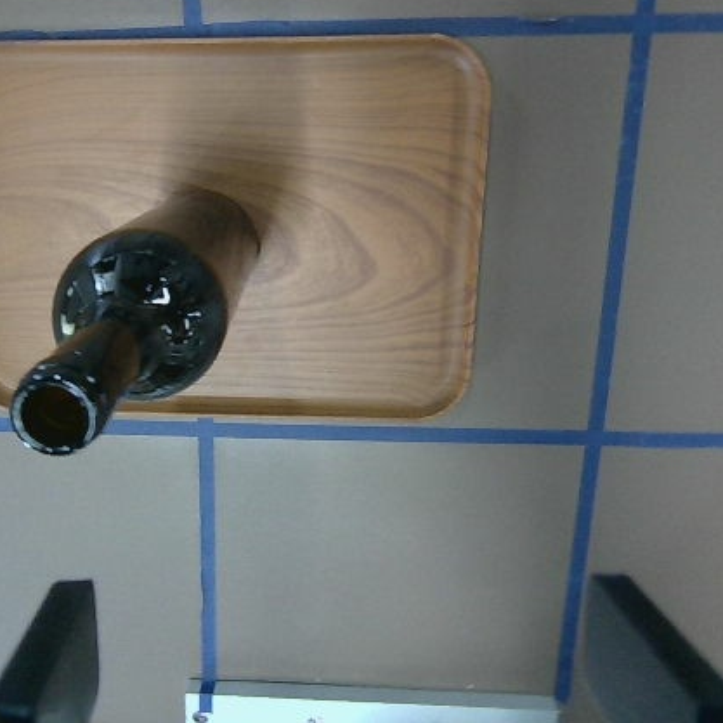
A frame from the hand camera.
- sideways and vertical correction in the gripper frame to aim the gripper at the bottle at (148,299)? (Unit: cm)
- Shift 6.2 centimeters to the left and 4.5 centimeters up.
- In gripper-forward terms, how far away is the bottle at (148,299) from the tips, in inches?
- About 6.3 inches, forward only.
